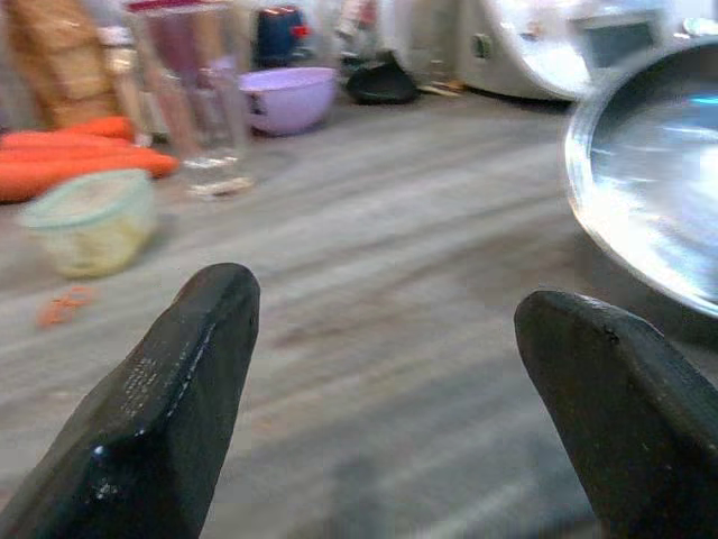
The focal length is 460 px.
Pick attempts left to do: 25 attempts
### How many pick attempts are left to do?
There are 25 attempts left to do.

### Give me the range from the camera to the spot at pixel 595,428. In centimetres, please. Just the number.
7.6

### How far is the spot at pixel 549,64 from me, looking through this camera in centimetres? Just the number.
50.1

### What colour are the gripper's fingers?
Black

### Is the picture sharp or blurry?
Blurry, especially the background

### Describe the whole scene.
Two gripper fingers reach over a grey, wood-look surface with nothing held between them. On the left are some carrots, a small lidded tub and a clear glass, with a purple bowl further back. A shiny metal dish stands on the right, and a pale appliance and other clutter are along the back.

### Verify: the spot at pixel 452,282 has smaller depth from the camera than the spot at pixel 512,235. Write 1 for yes and 0 for no.
1

### Which would the camera see as farther away: the bowl at 650,180 or the spot at pixel 295,265?
spot at pixel 295,265

